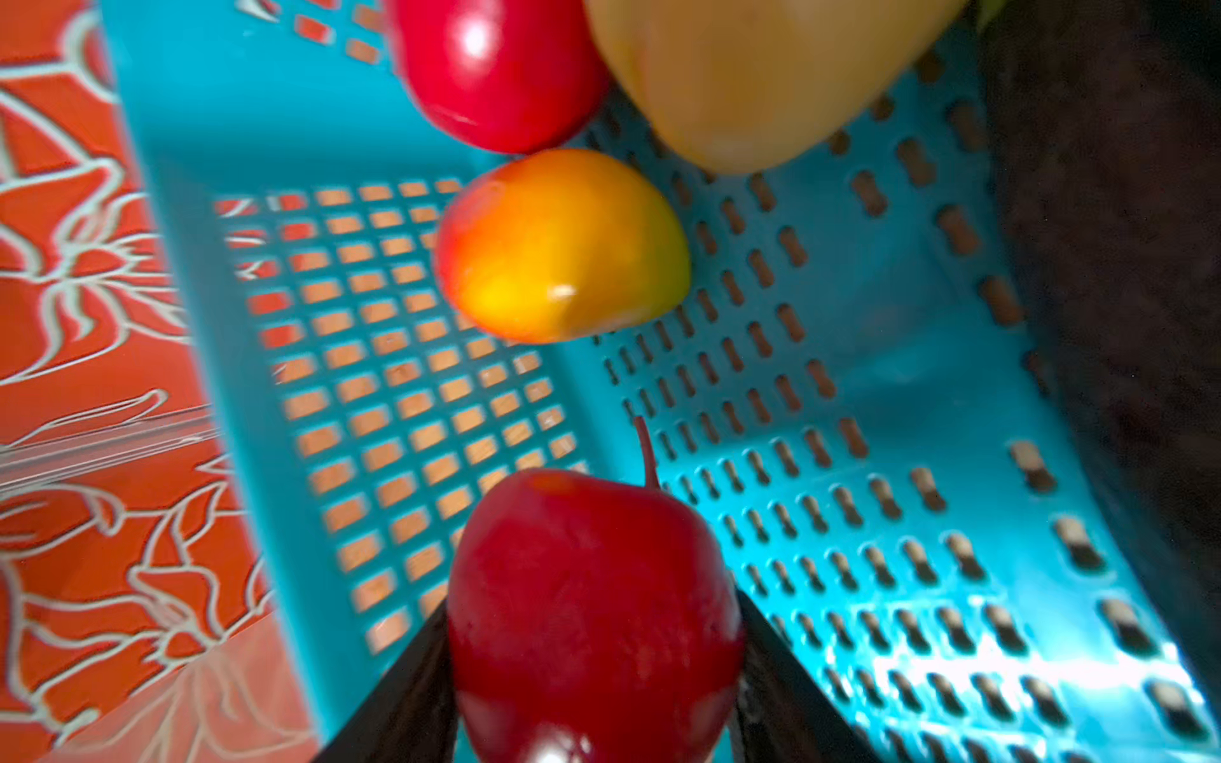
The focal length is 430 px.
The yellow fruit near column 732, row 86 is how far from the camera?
Approximately 6.7 centimeters.

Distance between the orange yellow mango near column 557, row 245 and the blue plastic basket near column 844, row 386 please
Approximately 7.8 centimeters.

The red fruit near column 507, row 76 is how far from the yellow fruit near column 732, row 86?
Approximately 5.5 centimeters.

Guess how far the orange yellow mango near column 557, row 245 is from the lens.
Approximately 10.6 centimeters.

